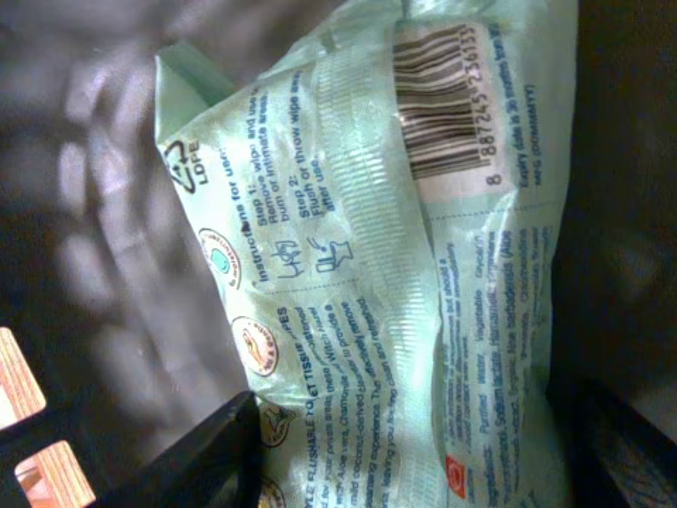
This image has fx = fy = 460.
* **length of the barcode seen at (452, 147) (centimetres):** 1.9
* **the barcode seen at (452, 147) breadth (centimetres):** 1.2
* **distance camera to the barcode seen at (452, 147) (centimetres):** 6.3
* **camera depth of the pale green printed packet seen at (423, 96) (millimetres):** 63
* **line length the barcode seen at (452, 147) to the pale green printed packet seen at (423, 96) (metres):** 0.008
